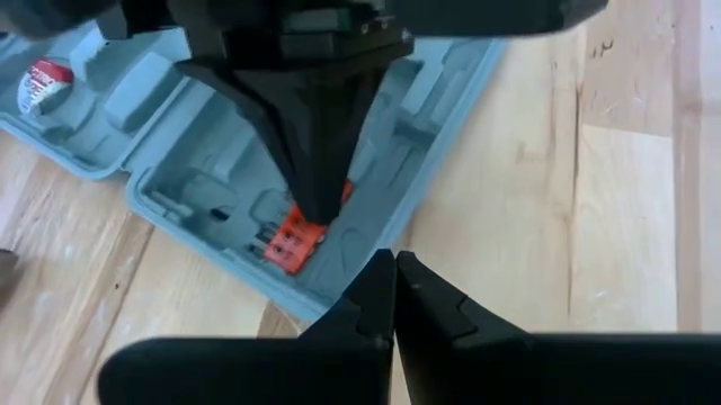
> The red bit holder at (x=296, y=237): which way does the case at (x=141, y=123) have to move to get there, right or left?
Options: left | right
right
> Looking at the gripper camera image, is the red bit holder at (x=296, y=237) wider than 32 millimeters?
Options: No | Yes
No
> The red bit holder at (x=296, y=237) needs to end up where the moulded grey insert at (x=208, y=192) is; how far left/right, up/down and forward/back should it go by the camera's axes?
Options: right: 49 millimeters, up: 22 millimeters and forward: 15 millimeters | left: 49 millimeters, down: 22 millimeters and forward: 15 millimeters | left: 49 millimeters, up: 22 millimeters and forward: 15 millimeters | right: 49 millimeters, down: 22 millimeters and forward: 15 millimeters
left: 49 millimeters, up: 22 millimeters and forward: 15 millimeters
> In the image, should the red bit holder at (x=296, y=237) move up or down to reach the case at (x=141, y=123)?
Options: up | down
up
